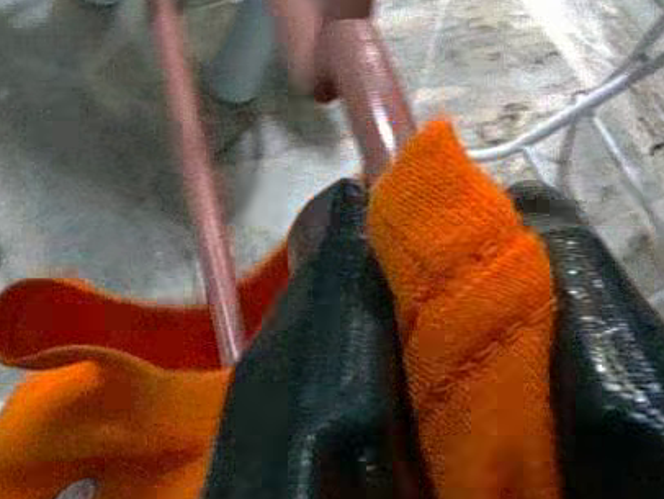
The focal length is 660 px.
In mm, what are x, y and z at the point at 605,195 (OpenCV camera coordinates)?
(555, -109, 1297)

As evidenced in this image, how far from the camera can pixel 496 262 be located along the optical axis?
0.060m

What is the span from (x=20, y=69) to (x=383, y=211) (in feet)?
3.383

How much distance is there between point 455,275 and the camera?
0.060m

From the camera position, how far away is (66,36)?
1002 mm

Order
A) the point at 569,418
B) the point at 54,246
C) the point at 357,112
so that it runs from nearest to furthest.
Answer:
the point at 569,418
the point at 357,112
the point at 54,246

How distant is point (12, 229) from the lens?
884 millimetres

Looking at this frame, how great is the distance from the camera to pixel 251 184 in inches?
40.01

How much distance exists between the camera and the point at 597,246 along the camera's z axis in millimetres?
66

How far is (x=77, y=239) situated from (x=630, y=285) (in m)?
0.921

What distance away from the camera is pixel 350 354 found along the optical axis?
0.058m

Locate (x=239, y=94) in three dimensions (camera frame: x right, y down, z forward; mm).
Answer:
(-144, -245, 1040)

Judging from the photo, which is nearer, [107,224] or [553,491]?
[553,491]

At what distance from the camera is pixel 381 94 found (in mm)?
92

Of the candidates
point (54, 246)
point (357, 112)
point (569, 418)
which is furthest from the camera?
point (54, 246)

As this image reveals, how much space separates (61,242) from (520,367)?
3.014 ft

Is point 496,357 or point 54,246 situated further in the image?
point 54,246

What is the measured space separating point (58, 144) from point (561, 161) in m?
0.908

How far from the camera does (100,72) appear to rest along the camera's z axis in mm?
1001

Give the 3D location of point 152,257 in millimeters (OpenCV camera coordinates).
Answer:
(-242, 9, 931)

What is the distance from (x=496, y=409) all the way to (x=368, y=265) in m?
0.019

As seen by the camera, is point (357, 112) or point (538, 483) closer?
point (538, 483)
